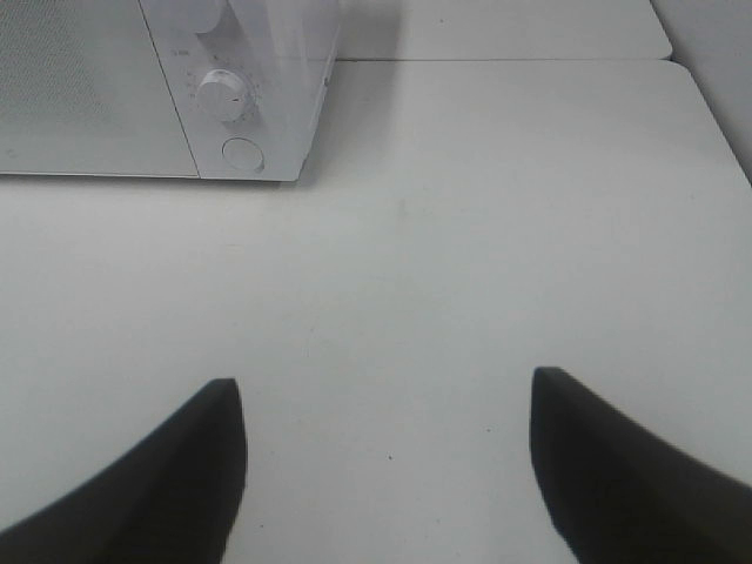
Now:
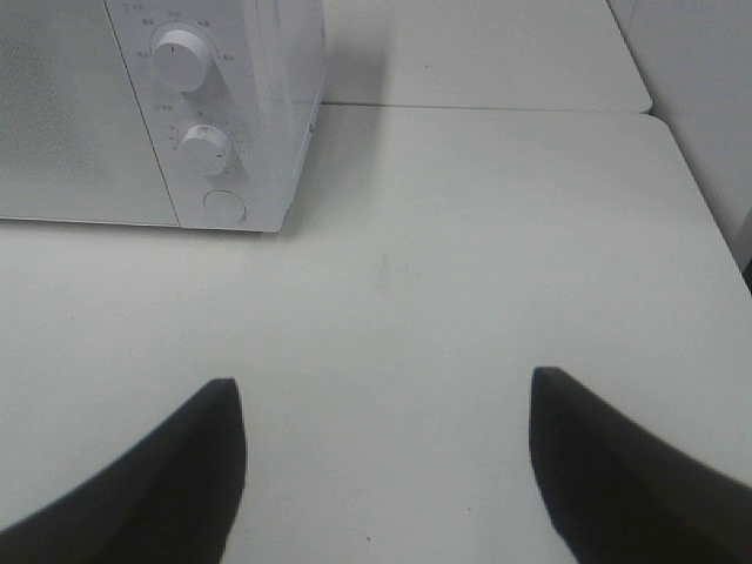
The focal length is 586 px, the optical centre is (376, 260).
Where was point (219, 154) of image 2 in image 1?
[235, 98]
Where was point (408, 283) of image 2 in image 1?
[425, 228]
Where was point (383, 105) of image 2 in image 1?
[398, 59]
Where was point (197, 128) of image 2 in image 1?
[214, 73]
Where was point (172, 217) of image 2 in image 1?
[191, 168]
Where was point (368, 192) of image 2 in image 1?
[384, 142]
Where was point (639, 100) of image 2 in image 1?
[660, 47]
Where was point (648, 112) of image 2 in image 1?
[668, 58]
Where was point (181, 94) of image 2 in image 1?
[197, 37]
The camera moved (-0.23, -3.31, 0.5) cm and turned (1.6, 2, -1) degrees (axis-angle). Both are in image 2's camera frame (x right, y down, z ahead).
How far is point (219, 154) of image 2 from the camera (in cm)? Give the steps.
Same point in image 1: (235, 98)
Lens distortion: small
Corrected for the turn = (235, 98) rotated by (-1.6, -2, 1) degrees = (217, 112)
Shift in y = 112 - 154 = -42 px
Pixels from centre = 112 - 260 = -148 px
Depth = (focal length · move down - pixels from centre · move ahead) / shift = (586 · (-3.31) - (-148) · 0.5) / (-42) = (-1939.66 - (-74)) / (-42) = -1865.66 / (-42) = 44.4 cm
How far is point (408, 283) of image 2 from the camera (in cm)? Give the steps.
Same point in image 1: (425, 228)
Lens distortion: small
Corrected for the turn = (425, 228) rotated by (-1.6, -2, 1) degrees = (405, 245)
Shift in y = 245 - 283 = -38 px
Pixels from centre = 245 - 260 = -15 px
Depth = (focal length · move down - pixels from centre · move ahead) / shift = (586 · (-3.31) - (-15) · 0.5) / (-38) = (-1939.66 - (-7.5)) / (-38) = -1932.16 / (-38) = 50.8 cm
